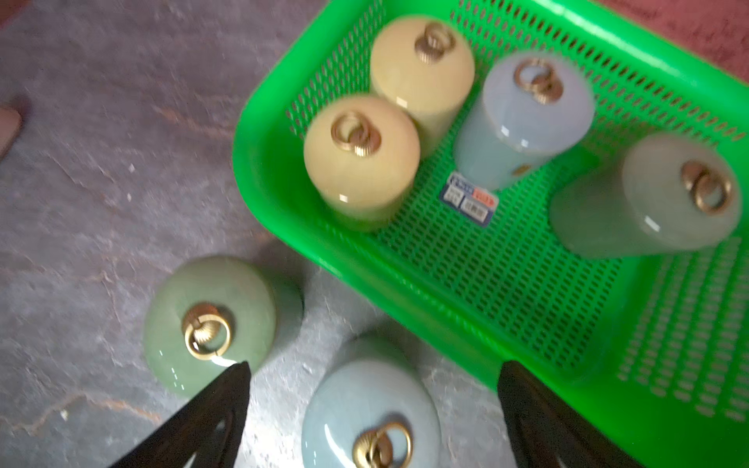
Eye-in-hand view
How far do I need to slide sideways to line up with the jade-green canister seen at <224, 312>? I need it in mm. Number only. Use signs: + is right. -> -85
The green basket seen at <630, 332> - right of the hand or not? Return a boolean. -> true
How far does the jade-green canister seen at <224, 312> lie from the point of view of this shot? I need it in mm. Number only. -> 153
Along the approach axis, how far is the green basket seen at <630, 332> ahead of the jaws? I need it in mm. Number only. -> 107
